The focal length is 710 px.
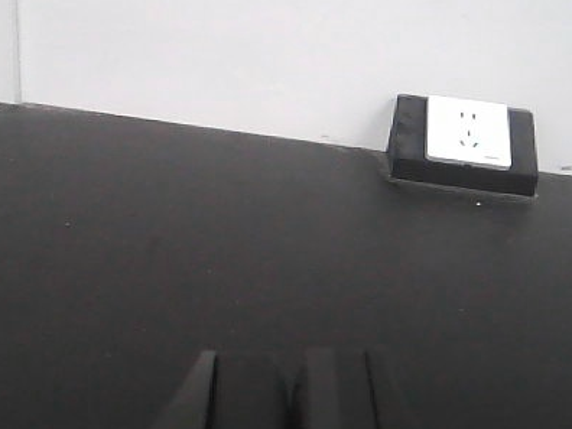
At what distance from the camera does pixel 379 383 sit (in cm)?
10.5

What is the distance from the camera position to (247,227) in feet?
1.92

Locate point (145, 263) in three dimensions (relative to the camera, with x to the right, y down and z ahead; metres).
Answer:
(-0.100, 0.035, 0.509)

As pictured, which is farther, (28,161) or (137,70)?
(137,70)

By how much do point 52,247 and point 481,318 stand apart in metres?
0.31

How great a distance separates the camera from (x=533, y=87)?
0.78 metres

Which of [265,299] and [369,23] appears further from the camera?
[369,23]

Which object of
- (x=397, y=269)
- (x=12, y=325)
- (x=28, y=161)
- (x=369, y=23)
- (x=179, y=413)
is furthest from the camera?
(x=369, y=23)

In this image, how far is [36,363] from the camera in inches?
15.42

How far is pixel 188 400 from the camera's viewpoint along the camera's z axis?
10.2 centimetres

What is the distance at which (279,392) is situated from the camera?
0.344 ft

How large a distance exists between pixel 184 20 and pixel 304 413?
0.72m

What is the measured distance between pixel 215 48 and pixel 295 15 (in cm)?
9.3

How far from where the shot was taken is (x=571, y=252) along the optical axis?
0.62m

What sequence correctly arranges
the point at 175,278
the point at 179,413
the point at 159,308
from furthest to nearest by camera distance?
the point at 175,278 → the point at 159,308 → the point at 179,413

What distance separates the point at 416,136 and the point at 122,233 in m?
0.34

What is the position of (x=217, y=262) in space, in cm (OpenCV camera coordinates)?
(-5.1, 3.5, 52.5)

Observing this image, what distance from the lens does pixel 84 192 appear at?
1.996 ft

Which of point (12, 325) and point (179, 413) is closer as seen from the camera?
point (179, 413)

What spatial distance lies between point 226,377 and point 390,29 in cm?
70.1

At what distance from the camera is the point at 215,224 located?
1.913ft

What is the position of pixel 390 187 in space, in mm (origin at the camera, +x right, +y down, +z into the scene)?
(104, -27, 711)

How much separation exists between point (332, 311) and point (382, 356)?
0.05m
